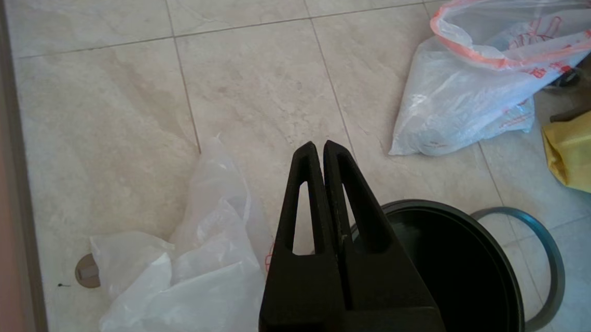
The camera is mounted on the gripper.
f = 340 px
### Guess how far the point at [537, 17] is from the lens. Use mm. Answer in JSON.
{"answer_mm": 664}

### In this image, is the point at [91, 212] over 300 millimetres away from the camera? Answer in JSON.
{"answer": true}

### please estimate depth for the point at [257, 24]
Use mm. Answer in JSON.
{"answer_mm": 759}

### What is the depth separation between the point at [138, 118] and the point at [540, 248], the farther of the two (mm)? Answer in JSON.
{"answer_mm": 97}

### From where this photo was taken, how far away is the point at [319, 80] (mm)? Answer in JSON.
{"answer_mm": 727}

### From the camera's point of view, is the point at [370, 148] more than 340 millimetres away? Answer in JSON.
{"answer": true}

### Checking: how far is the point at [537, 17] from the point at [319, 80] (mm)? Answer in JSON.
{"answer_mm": 441}

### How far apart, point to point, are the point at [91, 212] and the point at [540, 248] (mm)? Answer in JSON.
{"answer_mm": 914}

